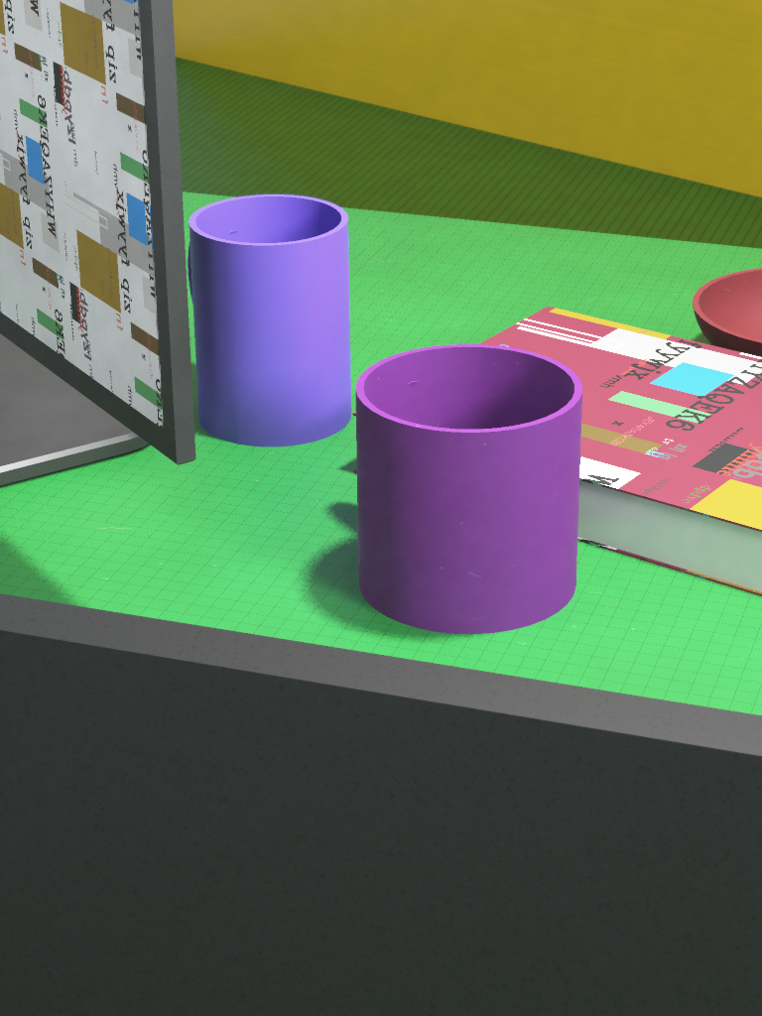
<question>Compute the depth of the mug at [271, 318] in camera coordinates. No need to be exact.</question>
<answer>Approx. 99 cm</answer>
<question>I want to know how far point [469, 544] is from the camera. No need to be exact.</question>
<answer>Approx. 84 cm</answer>
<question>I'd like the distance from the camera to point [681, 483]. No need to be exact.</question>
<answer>Approx. 91 cm</answer>
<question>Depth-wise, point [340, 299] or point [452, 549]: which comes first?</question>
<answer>Point [452, 549]</answer>
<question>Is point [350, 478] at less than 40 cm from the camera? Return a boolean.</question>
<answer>False</answer>
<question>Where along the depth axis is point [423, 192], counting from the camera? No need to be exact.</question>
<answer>Approx. 438 cm</answer>
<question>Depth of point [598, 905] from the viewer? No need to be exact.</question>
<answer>Approx. 61 cm</answer>
